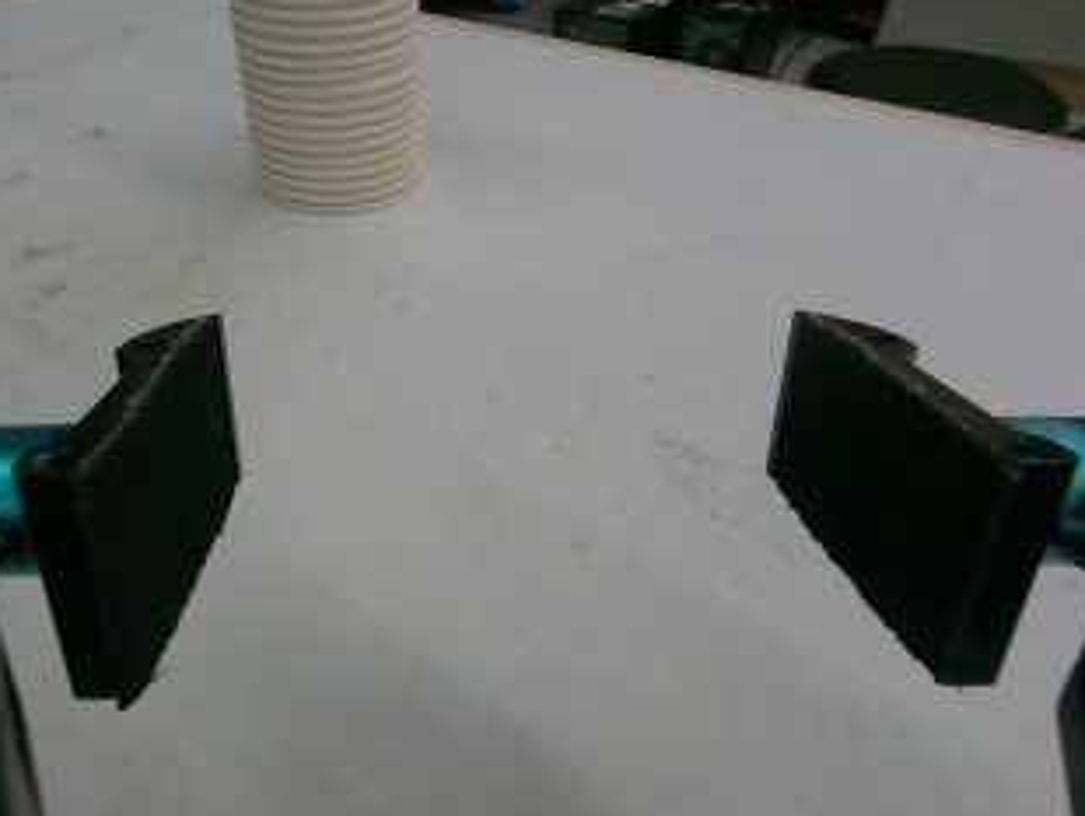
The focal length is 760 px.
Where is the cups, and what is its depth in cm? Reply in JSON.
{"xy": [337, 99], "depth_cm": 28.2}
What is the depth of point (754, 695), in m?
0.157
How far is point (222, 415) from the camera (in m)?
0.116
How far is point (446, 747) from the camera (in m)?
0.149
